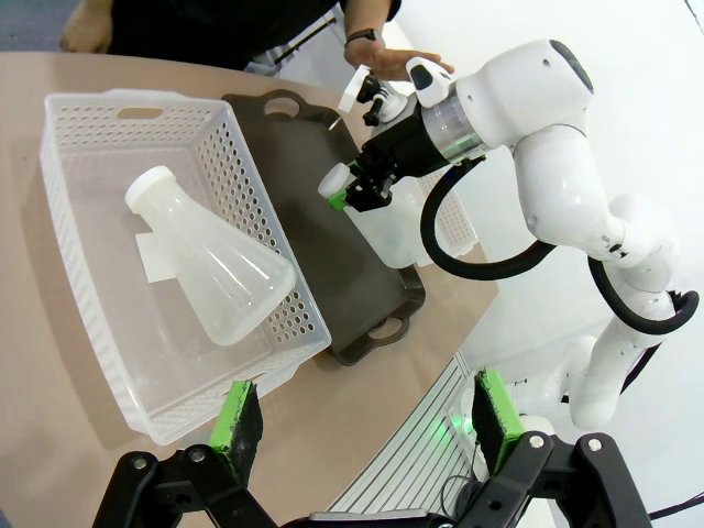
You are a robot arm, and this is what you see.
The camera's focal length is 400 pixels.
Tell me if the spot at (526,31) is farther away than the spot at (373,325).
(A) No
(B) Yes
(B)

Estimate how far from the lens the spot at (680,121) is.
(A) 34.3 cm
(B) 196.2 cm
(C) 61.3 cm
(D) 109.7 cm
(D)

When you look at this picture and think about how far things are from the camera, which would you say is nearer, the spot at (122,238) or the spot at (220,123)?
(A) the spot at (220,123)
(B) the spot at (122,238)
(B)

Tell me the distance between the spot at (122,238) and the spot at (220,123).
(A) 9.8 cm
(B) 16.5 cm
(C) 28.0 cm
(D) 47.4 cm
(B)

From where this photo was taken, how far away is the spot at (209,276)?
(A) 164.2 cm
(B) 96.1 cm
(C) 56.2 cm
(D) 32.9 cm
(D)

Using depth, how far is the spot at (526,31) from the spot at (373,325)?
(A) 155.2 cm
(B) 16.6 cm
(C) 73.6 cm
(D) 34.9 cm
(A)

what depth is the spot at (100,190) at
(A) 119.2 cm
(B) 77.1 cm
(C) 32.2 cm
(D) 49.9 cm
(C)

